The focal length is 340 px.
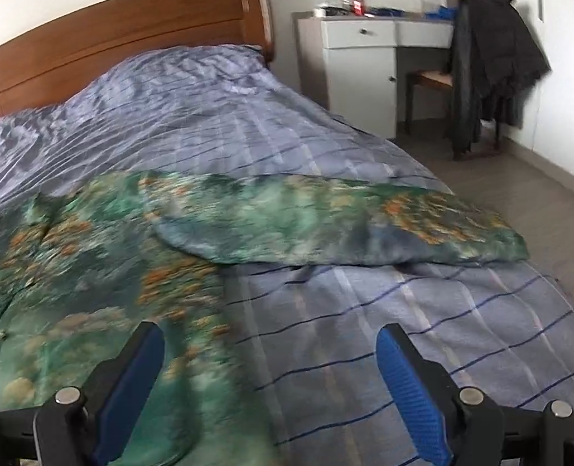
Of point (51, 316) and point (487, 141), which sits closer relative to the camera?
point (51, 316)

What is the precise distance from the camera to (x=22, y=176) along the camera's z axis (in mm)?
773

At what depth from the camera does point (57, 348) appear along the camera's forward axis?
24.2cm

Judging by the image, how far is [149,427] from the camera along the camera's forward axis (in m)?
0.187

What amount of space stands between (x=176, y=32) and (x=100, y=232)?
5.157 ft

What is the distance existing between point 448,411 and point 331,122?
75.3 centimetres

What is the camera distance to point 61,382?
0.214m

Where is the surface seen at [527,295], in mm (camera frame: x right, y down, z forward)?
(228, 58, 262)

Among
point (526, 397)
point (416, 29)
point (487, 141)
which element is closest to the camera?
point (526, 397)

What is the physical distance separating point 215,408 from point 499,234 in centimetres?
31.1

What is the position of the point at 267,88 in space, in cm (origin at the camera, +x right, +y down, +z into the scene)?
(-6.6, -52.3, 116.4)

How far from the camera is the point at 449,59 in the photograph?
156.1cm

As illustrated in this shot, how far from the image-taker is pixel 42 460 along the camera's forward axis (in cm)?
4.5

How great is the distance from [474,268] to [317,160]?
1.010 feet

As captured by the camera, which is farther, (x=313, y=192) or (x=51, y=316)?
(x=313, y=192)

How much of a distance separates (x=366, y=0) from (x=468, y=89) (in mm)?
946

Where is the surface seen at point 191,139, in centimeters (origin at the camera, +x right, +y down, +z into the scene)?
(-22.5, -22.3, 77.0)

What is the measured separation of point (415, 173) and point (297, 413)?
399 millimetres

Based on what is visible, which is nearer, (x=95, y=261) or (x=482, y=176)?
(x=95, y=261)

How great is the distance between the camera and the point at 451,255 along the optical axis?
310 mm

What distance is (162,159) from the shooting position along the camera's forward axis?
0.670 m

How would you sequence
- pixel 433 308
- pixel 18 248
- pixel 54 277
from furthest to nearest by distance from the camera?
pixel 18 248, pixel 54 277, pixel 433 308

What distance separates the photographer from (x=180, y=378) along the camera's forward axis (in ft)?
0.728
